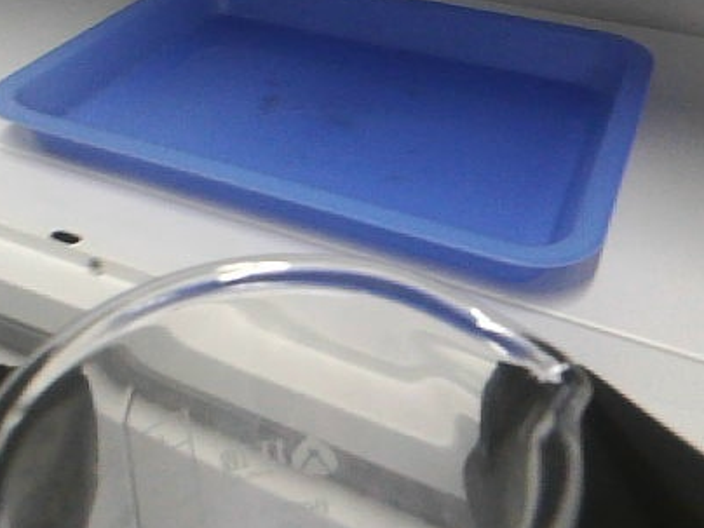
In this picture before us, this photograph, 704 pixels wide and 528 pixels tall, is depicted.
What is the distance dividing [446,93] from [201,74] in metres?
0.157

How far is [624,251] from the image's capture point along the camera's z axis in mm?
423

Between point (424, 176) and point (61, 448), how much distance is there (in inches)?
14.58

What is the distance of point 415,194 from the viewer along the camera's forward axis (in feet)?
1.457

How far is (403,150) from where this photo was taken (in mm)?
479

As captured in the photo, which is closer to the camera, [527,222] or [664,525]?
[664,525]

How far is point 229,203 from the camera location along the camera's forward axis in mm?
416

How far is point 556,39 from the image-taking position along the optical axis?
0.552 metres

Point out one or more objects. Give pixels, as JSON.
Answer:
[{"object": "clear glass beaker", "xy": [272, 471]}]

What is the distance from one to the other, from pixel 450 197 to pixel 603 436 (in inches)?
13.88

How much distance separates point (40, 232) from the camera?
40.3 centimetres

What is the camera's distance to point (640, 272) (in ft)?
1.349

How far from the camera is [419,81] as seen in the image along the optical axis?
54.7 cm

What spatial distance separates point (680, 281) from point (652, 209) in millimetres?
57

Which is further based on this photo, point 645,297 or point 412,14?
point 412,14

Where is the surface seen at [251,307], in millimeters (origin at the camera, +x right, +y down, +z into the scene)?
(-13, 6, 112)

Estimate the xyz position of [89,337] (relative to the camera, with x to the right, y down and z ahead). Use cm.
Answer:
(-3.2, 0.9, 10.5)

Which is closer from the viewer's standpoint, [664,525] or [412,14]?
[664,525]
